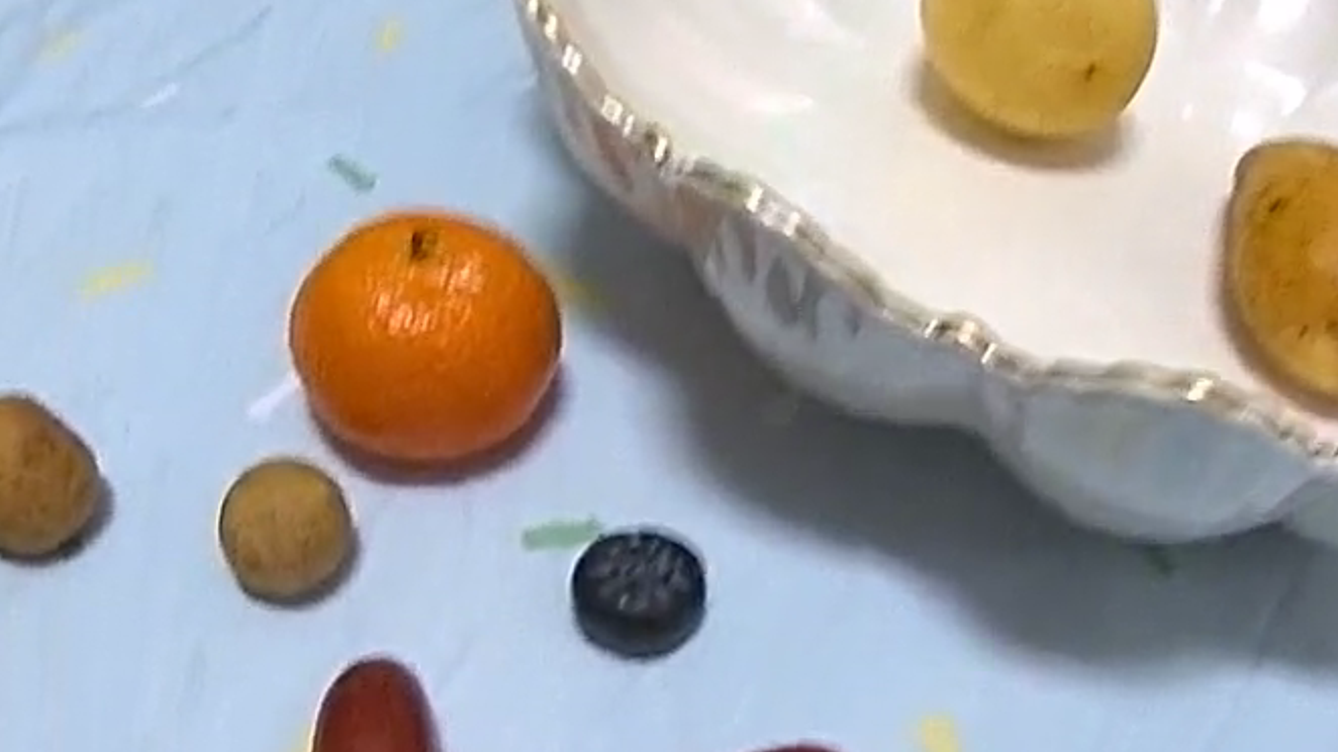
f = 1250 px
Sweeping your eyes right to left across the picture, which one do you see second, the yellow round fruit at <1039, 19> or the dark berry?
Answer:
the dark berry
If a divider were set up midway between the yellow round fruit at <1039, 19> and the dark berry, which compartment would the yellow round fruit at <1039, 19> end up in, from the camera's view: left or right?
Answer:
right
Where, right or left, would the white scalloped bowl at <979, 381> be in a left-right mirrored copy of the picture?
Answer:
left
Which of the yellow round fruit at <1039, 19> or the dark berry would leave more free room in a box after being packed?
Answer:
the dark berry
